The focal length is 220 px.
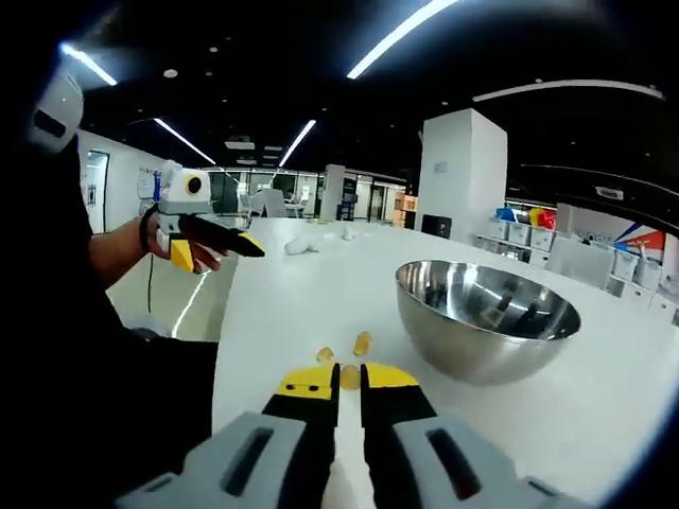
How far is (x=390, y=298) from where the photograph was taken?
1.229ft

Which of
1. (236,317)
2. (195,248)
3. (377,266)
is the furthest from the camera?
(377,266)

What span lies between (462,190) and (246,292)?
3.031 m

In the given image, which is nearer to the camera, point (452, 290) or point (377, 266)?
point (452, 290)

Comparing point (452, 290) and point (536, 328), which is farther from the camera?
point (452, 290)

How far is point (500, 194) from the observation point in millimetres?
2882

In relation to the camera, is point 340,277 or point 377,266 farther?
point 377,266

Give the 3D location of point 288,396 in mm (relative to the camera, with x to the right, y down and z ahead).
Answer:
(-24, 53, 70)

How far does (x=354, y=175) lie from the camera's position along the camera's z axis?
6060mm

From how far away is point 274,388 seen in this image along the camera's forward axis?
0.516 ft

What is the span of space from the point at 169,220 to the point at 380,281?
397 millimetres

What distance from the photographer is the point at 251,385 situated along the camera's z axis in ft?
0.508

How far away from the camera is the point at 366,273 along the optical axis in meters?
0.507

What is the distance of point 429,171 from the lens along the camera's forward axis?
322.8 cm

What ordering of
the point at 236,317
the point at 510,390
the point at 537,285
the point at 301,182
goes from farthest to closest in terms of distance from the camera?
the point at 301,182 → the point at 236,317 → the point at 537,285 → the point at 510,390

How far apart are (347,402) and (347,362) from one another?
0.055 meters

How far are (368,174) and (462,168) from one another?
3.662 meters

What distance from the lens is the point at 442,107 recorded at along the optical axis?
2.830 meters

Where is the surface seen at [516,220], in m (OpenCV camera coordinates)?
(2.011, -0.431, 2.157)

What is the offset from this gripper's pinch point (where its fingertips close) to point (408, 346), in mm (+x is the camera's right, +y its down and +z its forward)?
(57, 51, 112)

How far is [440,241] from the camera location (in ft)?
3.968

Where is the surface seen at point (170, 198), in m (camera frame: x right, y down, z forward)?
(-0.247, -0.078, 0.225)

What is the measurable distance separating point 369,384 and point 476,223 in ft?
10.569

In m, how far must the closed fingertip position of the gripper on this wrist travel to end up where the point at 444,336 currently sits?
0.051

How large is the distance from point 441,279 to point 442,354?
0.422ft

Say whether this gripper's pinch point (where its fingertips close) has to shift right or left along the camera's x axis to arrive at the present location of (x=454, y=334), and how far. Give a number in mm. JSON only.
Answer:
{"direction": "right", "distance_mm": 55}

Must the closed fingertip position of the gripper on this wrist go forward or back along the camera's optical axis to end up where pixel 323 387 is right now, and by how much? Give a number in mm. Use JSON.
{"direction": "back", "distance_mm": 50}
